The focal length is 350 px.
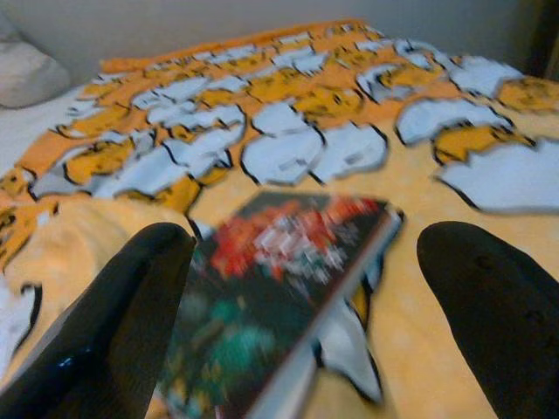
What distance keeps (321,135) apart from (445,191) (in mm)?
187

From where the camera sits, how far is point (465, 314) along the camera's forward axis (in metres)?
0.08

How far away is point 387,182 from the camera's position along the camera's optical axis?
342 mm

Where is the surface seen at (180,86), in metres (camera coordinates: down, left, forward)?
(-0.263, 0.216, 0.772)

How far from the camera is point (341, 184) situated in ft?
1.17

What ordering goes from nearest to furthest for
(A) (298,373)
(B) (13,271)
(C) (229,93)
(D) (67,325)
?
(D) (67,325) → (A) (298,373) → (B) (13,271) → (C) (229,93)

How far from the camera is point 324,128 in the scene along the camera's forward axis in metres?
0.47

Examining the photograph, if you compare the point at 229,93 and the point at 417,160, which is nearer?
the point at 417,160

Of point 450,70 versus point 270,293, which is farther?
point 450,70

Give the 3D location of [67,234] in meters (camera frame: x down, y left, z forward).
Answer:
(0.024, 0.187, 0.311)

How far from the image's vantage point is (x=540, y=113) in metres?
0.41

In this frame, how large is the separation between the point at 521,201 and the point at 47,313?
0.37 m

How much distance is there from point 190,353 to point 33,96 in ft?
3.10

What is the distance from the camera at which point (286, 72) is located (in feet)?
2.41

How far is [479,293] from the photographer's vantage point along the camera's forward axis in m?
0.08

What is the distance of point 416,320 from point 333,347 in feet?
0.21

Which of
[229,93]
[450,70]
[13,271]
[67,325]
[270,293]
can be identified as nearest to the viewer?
[67,325]

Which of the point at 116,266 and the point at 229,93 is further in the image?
the point at 229,93

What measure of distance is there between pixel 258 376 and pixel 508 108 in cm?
43.4

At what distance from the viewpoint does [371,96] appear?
54.2cm

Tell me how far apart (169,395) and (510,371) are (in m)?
0.17

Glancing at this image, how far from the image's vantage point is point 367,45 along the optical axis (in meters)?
0.79

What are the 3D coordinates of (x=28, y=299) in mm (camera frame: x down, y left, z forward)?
(70, 189, 265)
